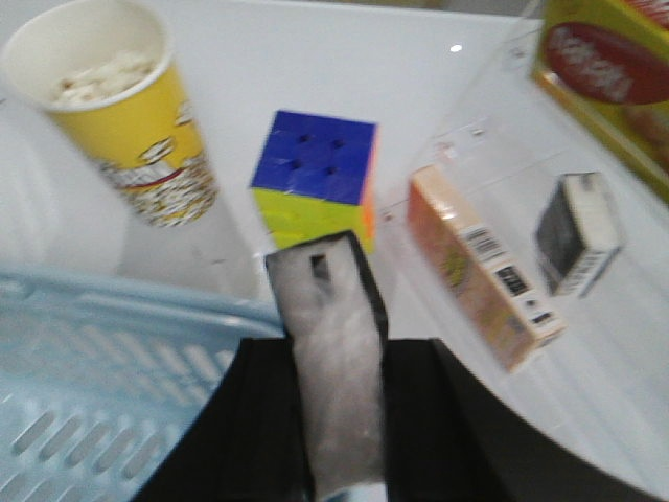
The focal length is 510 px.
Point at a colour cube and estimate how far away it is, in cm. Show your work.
Pixel: (315, 178)
Endpoints: (252, 178), (371, 182)
Apparent size = sqrt((371 - 252)**2 + (182 - 178)**2) = 119 px
Real size ~ 9.3 cm
Depth = focal length * real size / apparent size = 510 * 9.3 / 119 = 39.9 cm
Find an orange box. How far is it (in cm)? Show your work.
Pixel: (481, 267)
Endpoints: (410, 188), (535, 348)
Apparent size = sqrt((535 - 410)**2 + (348 - 188)**2) = 203 px
Real size ~ 15.0 cm
Depth = focal length * real size / apparent size = 510 * 15.0 / 203 = 37.7 cm
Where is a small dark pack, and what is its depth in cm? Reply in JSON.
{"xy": [577, 233], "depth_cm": 30.6}
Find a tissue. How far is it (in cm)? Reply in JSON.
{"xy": [329, 357], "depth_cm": 10.4}
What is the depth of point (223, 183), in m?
0.51
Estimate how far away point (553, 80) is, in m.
0.35
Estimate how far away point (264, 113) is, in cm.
56.1
